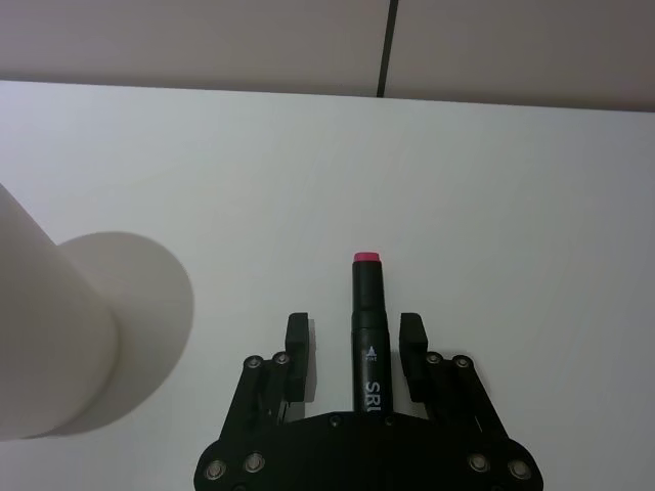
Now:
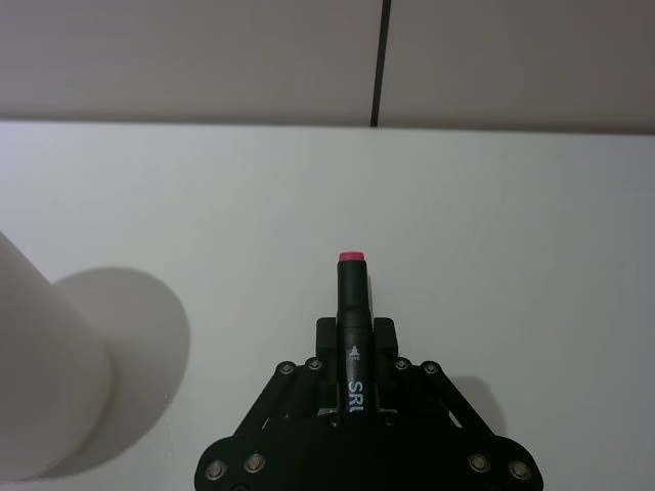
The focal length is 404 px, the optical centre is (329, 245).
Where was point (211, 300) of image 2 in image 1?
[215, 268]
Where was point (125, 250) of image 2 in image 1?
[128, 216]
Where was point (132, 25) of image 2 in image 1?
out of view
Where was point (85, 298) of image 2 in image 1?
[89, 264]
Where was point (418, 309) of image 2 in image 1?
[421, 281]
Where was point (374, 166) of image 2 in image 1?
[380, 136]
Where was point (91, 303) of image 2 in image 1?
[95, 269]
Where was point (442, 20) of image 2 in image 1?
out of view
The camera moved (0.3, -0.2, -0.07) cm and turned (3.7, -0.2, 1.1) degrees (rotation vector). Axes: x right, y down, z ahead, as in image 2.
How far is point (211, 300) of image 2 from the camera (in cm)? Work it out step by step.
Match in image 1: (215, 268)
Lens distortion: small
Without the rotation = (215, 268) rotated by (-3.7, 0.2, -1.1) degrees = (217, 296)
Disparity in x = 217 - 211 = 6 px, too small to triangulate
Estimated depth ≈ 20.2 cm
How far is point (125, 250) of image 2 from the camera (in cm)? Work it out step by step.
Match in image 1: (128, 216)
Lens distortion: small
Without the rotation = (128, 216) rotated by (-3.7, 0.2, -1.1) degrees = (130, 246)
Disparity in x = 130 - 125 = 5 px, too small to triangulate
Estimated depth ≈ 22.0 cm
